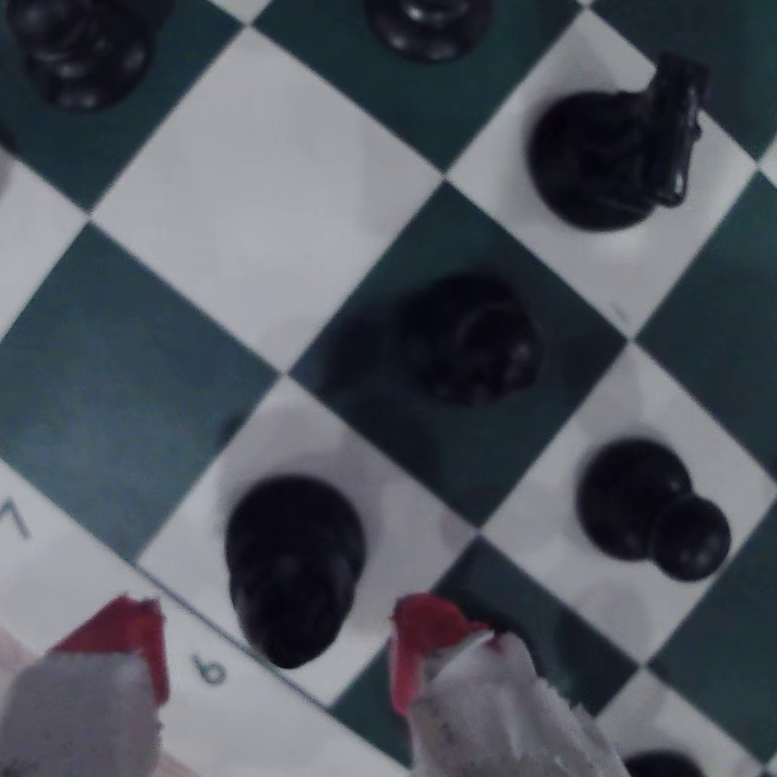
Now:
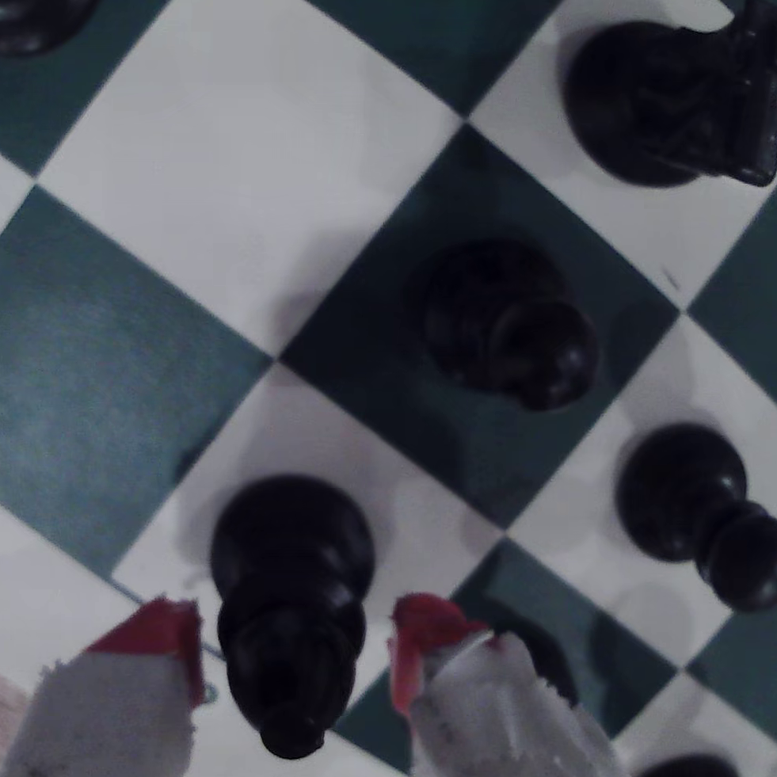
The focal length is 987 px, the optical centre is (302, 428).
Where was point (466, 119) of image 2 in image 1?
[445, 176]
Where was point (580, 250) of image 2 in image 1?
[542, 287]
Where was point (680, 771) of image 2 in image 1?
[646, 767]
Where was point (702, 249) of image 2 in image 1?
[648, 286]
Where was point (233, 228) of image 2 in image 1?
[252, 263]
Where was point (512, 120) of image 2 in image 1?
[484, 178]
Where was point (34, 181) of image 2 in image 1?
[88, 217]
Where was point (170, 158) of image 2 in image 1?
[202, 204]
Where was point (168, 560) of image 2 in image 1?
[188, 548]
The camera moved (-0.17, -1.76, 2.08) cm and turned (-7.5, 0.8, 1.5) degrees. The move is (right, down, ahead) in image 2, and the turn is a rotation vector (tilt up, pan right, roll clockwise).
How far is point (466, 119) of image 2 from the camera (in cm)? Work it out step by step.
Match in image 1: (445, 176)
Lens distortion: too large to triangulate
Depth by eye ≈ 11.0 cm
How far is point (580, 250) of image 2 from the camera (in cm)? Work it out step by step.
Match in image 1: (542, 287)
Lens distortion: too large to triangulate
Depth by eye ≈ 11.4 cm
